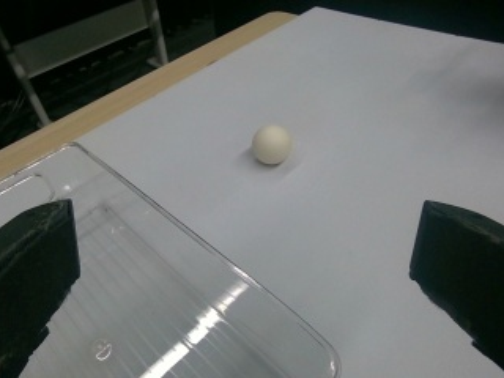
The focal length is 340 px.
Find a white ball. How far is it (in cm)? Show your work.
Pixel: (273, 140)
Edges: (252, 144), (292, 144)
Apparent span = 292 − 252 = 40 px
True span ≈ 3.9 cm
Distance from the camera = focal length × true span / apparent span = 340 × 3.9 / 40 = 33.1 cm
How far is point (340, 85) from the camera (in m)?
0.457
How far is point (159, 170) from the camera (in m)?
0.374
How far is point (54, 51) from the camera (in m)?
1.574
